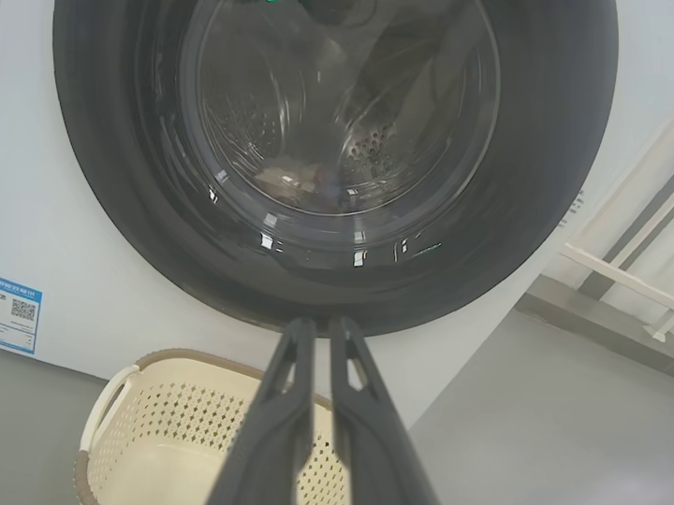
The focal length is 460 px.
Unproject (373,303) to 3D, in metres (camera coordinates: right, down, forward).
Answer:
(0.042, 0.060, 0.515)

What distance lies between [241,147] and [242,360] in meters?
0.277

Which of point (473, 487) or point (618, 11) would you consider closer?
point (618, 11)

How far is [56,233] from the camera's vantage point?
494mm

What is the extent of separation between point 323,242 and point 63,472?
0.397 m

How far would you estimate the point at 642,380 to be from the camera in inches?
61.44

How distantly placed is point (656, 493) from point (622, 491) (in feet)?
0.460

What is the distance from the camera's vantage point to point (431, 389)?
0.632 metres

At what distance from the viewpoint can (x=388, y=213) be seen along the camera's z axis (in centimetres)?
50.6

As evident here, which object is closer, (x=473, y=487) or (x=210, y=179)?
(x=210, y=179)

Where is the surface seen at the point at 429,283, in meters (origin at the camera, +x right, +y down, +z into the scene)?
(0.104, 0.037, 0.508)

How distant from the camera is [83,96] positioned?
0.399 meters

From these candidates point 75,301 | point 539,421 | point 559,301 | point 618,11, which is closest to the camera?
point 618,11

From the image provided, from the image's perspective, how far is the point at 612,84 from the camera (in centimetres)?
40.5

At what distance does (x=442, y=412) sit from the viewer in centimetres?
91.1

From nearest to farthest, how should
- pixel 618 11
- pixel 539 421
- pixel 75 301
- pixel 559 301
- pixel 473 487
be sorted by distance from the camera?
pixel 618 11, pixel 75 301, pixel 473 487, pixel 539 421, pixel 559 301

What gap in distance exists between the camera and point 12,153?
452 mm

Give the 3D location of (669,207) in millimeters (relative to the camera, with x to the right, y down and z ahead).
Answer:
(1200, -162, 1628)

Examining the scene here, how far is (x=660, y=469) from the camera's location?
110.7 centimetres

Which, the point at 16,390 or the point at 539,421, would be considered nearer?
the point at 16,390

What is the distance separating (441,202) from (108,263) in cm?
37.6

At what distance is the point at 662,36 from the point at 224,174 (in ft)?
1.441

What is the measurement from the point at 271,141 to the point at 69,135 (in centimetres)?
18.5
